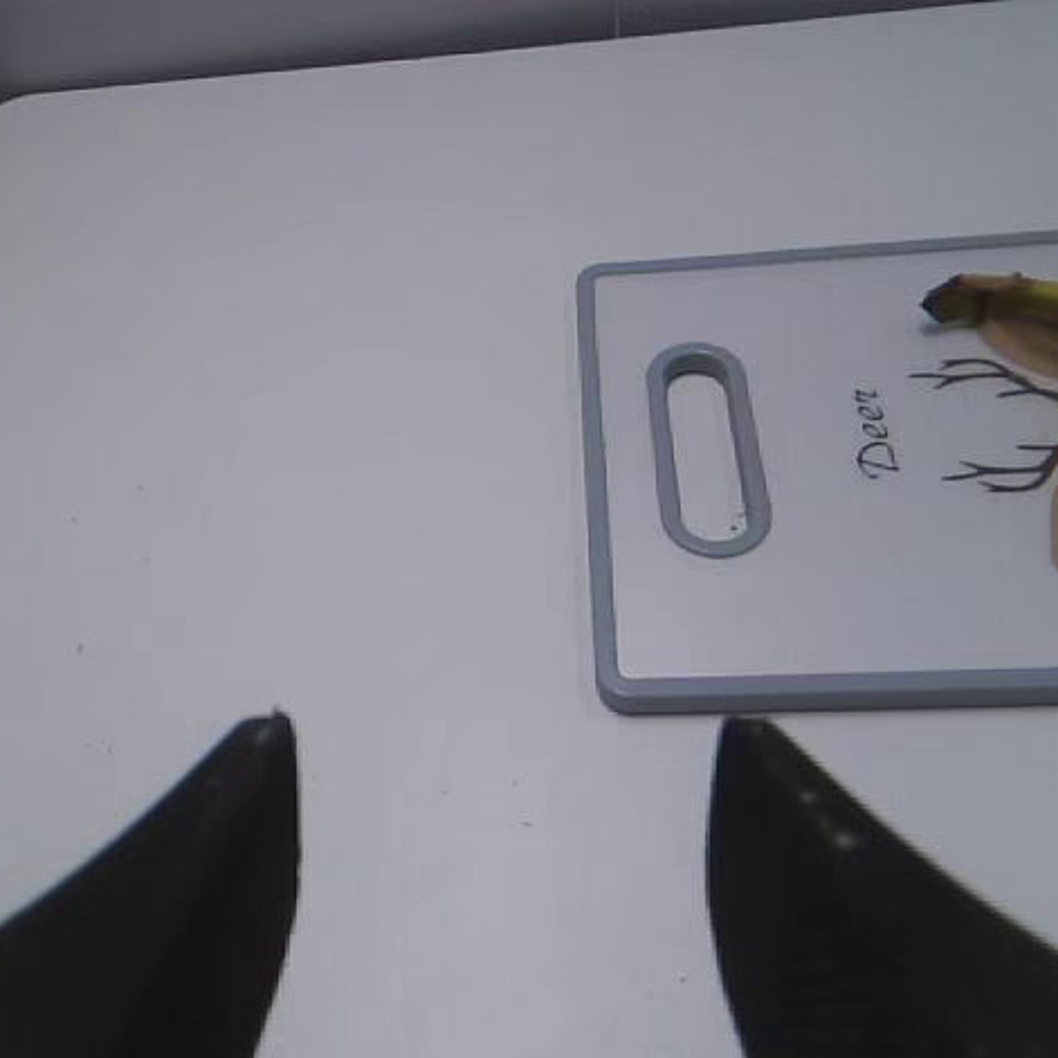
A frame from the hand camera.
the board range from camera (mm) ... 395
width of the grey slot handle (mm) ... 39
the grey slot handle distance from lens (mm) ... 466
